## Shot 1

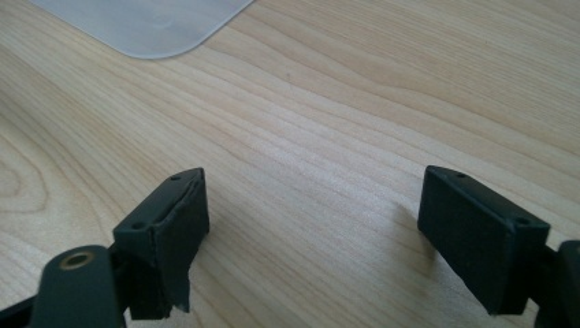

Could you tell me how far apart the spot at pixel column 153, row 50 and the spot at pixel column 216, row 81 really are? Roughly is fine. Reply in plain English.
Straight line: 0.04 m.
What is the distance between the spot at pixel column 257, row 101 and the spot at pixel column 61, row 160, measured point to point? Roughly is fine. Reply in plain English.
It comes to 0.08 m.
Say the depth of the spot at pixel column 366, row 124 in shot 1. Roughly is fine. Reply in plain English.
Its depth is about 0.13 m.
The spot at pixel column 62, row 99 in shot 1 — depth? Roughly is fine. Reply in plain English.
The camera is 0.13 m from the spot at pixel column 62, row 99 in shot 1.
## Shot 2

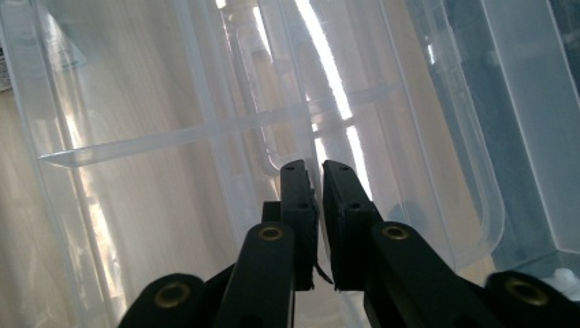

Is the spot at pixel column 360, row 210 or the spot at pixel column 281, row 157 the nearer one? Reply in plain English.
Looks like the spot at pixel column 360, row 210.
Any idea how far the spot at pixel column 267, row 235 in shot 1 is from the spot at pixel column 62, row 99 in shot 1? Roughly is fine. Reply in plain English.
Roughly 0.11 m in a straight line.
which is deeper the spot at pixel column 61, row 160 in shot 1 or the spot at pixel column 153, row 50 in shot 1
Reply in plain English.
That's the spot at pixel column 153, row 50 in shot 1.
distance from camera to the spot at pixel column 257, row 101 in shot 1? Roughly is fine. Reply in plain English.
It's about 0.13 m away.
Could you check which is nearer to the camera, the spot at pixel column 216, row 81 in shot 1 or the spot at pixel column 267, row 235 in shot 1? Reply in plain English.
The spot at pixel column 267, row 235 in shot 1 is in front.
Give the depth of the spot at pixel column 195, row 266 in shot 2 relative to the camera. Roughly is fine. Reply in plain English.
Maybe 0.23 m.
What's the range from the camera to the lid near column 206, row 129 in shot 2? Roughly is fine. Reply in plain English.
Roughly 0.24 m from the viewpoint.
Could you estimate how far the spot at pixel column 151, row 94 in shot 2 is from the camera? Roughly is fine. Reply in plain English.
Maybe 0.24 m.
